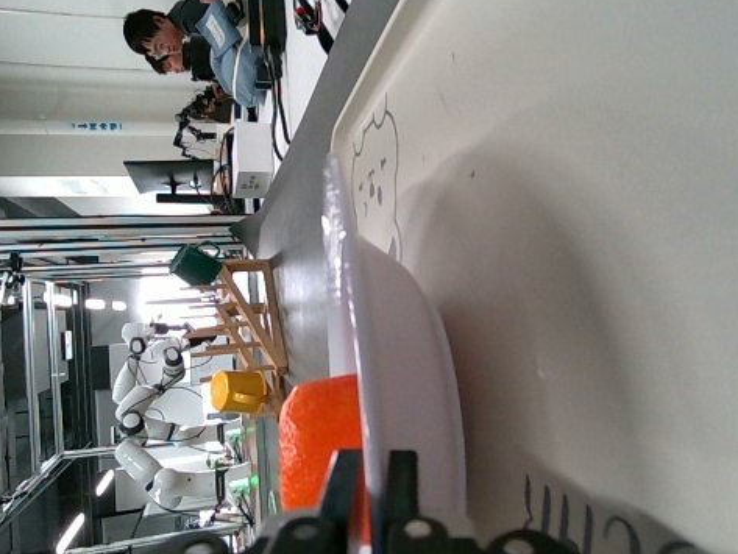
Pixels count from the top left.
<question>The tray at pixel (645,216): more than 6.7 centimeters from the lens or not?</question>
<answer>Yes</answer>
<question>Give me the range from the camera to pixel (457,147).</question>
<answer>22 centimeters</answer>
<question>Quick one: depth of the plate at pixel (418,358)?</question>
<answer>18 centimeters</answer>
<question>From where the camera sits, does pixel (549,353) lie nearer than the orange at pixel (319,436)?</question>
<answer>Yes</answer>
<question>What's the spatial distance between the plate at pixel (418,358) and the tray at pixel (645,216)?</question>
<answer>8 centimeters</answer>
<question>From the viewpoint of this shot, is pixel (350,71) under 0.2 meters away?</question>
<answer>No</answer>
